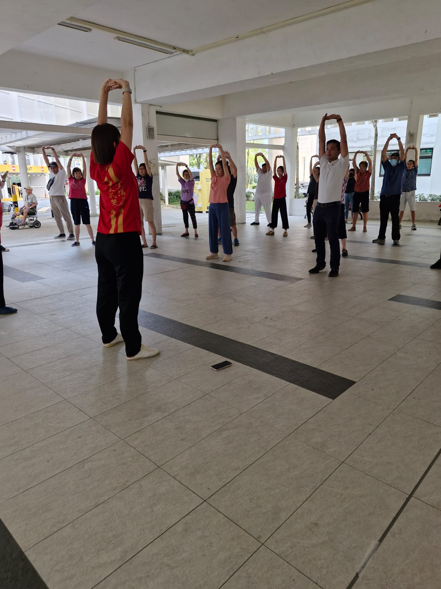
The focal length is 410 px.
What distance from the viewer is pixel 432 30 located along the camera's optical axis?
534cm

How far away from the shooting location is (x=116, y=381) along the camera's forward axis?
9.02 ft

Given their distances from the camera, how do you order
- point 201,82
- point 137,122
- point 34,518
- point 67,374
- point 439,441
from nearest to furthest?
point 34,518 → point 439,441 → point 67,374 → point 201,82 → point 137,122

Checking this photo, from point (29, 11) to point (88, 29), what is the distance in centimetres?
269

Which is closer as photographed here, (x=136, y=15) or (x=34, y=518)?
(x=34, y=518)

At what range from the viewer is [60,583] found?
137cm

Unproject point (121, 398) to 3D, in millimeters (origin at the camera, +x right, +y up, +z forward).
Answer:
(-615, -647, 2527)

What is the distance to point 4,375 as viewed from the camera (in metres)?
2.85

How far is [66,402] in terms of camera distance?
2.50 meters

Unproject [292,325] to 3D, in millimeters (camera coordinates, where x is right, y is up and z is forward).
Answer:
(659, -288, 3734)

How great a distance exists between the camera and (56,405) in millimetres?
2465

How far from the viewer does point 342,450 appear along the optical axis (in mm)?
2016

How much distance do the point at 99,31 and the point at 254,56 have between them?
260cm

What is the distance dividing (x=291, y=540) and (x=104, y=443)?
1.05 m

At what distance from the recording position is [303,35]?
6398mm

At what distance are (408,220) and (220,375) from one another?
11815mm

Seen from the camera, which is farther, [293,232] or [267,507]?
[293,232]

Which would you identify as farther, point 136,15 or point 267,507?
point 136,15

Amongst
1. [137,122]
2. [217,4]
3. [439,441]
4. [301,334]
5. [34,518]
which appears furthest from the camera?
[137,122]

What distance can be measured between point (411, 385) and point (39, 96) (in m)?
13.3

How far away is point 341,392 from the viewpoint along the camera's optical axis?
255 centimetres

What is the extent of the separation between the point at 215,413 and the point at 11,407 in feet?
4.05

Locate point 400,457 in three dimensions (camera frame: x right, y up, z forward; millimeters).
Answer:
(867, -784, 1957)
